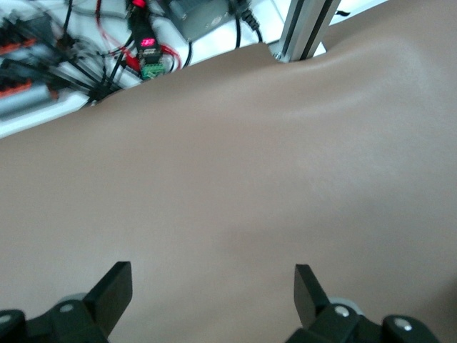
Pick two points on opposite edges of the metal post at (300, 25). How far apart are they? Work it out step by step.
Actual size ≈ 5.2 cm
Edge pixels: (286, 19), (323, 36)
Size in the image = √((323 − 286)² + (36 − 19)²) = 41 px
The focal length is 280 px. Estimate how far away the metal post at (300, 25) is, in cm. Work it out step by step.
Distance = focal length × actual size ÷ size in the image = 280 × 5.2 ÷ 41 = 35.5 cm
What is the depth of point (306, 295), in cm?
12.6
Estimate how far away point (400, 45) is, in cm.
41.1
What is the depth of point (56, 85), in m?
0.386
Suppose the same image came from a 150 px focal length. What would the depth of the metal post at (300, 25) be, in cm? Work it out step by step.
Distance = focal length × actual size ÷ size in the image = 150 × 5.2 ÷ 41 = 19.0 cm
